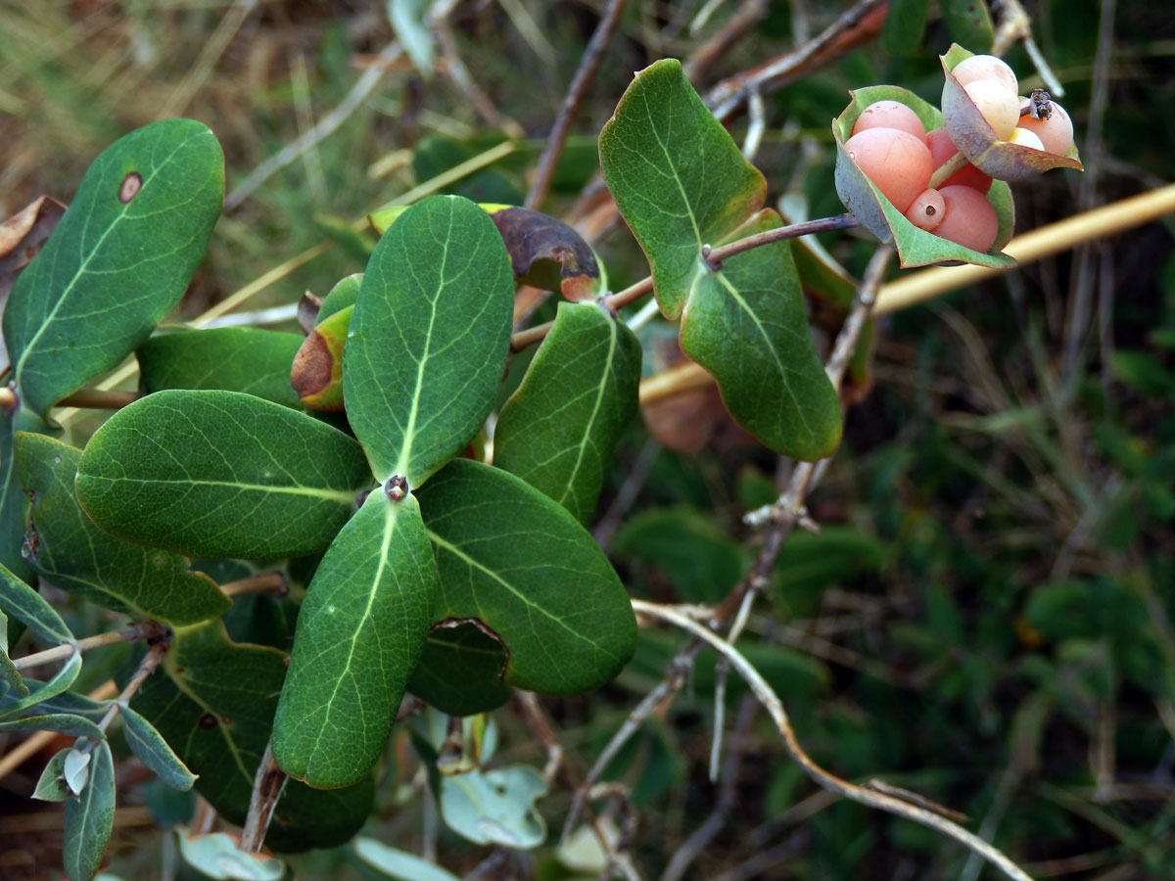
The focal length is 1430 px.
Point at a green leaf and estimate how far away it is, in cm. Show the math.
Pixel: (354, 644)
Endpoints: (312, 785), (401, 498)
Size in pixels = sqrt((401 - 312)^2 + (785 - 498)^2) = 300 px
True size ≈ 3.4 cm
Depth = focal length * true size / size in pixels = 1430 * 3.4 / 300 = 16.2 cm
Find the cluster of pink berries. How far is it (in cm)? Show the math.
Pixel: (929, 152)
Endpoints: (877, 187), (1054, 102)
Size in pixels = sqrt((1054 - 877)^2 + (187 - 102)^2) = 196 px
True size ≈ 2.1 cm
Depth = focal length * true size / size in pixels = 1430 * 2.1 / 196 = 15.3 cm
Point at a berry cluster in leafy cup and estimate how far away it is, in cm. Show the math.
Pixel: (948, 159)
Endpoints: (845, 204), (1063, 110)
Size in pixels = sqrt((1063 - 845)^2 + (204 - 110)^2) = 237 px
True size ≈ 2.5 cm
Depth = focal length * true size / size in pixels = 1430 * 2.5 / 237 = 15.1 cm
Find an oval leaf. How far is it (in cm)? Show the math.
Pixel: (428, 337)
Endpoints: (399, 474), (458, 196)
Size in pixels = sqrt((458 - 399)^2 + (474 - 196)^2) = 284 px
True size ≈ 3.4 cm
Depth = focal length * true size / size in pixels = 1430 * 3.4 / 284 = 17.1 cm
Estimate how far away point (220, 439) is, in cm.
16.4
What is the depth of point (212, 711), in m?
0.187
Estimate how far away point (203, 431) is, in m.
0.163
